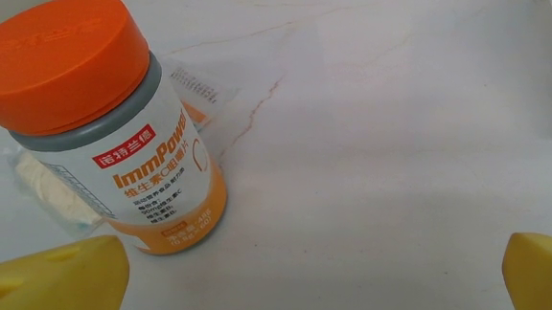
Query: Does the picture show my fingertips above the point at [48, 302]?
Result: yes
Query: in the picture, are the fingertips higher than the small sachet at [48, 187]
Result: no
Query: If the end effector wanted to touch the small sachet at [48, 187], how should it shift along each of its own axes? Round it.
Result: 6 inches left, then 2 inches down, then 4 inches forward
